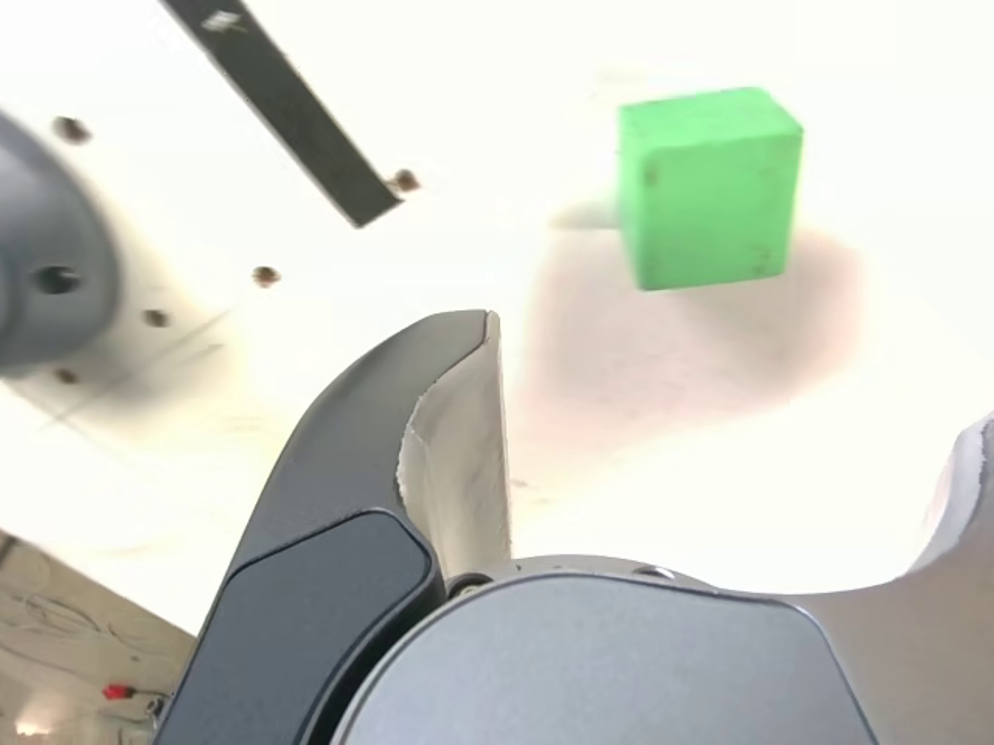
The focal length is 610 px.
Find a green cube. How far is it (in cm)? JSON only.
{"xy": [709, 166], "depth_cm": 14.6}
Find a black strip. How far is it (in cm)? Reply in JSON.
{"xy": [246, 55], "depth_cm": 17.0}
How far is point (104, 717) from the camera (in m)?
2.255
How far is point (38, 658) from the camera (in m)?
1.970
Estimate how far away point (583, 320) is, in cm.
22.3
